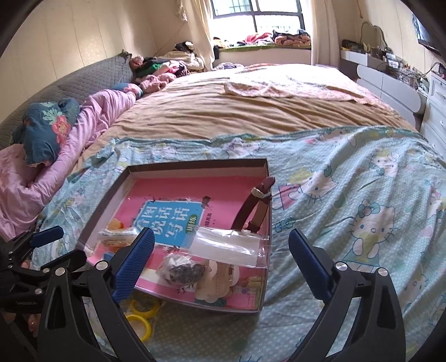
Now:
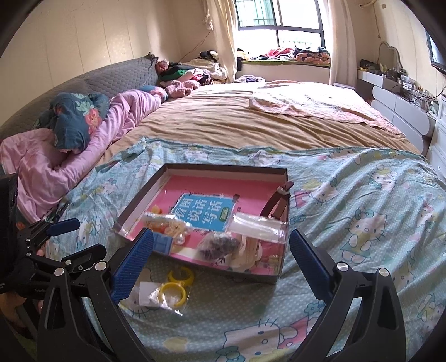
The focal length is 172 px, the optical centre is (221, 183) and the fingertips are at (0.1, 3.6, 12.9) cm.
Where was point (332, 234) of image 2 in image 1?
[331, 242]
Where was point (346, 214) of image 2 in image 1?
[347, 213]
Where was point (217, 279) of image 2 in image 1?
[186, 309]
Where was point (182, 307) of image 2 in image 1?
[148, 342]
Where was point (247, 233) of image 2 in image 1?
[214, 257]
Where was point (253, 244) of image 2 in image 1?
[224, 266]
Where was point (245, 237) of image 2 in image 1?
[212, 260]
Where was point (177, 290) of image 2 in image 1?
[140, 323]
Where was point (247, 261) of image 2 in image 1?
[217, 291]
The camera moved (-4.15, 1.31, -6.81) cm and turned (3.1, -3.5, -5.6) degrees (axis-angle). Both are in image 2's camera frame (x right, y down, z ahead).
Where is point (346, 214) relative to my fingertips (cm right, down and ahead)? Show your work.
In image 1: (347, 213)
Lens distortion: significant, but it mostly cancels in the depth
With the camera's turn undone = (347, 213) rotated by (-3.1, 3.5, 5.6) degrees = (361, 238)
Disparity in y = 238 − 214 = 24 px
Pixels from centre = 238 − 183 = 55 px
Depth = (focal length × move down − pixels from centre × move ahead) ÷ disparity = (172 × 1.31 − 55 × (-6.81)) ÷ 24 = (225.32 − (-374.55)) ÷ 24 = 599.87 ÷ 24 = 25.0 cm
Right of the camera ≈ 23.0 cm
Down from the camera ≈ 5.8 cm
From the fingertips = (right, down, depth) − fingertips = (23.0, 5.8, 25.0) − (0.1, 3.6, 12.9) = (22.9, 2.2, 12.1) cm
Would closing now pinch that exact spot? no
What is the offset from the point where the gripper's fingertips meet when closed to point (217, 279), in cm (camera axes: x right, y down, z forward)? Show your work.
In image 1: (186, 309)
Lens distortion: too large to triangulate
Estimated depth ≈ 22.2 cm
Right of the camera ≈ -0.6 cm
Down from the camera ≈ 14.1 cm
From the fingertips = (right, down, depth) − fingertips = (-0.6, 14.1, 22.2) − (0.1, 3.6, 12.9) = (-0.7, 10.5, 9.3) cm
Would closing now pinch that exact spot? no
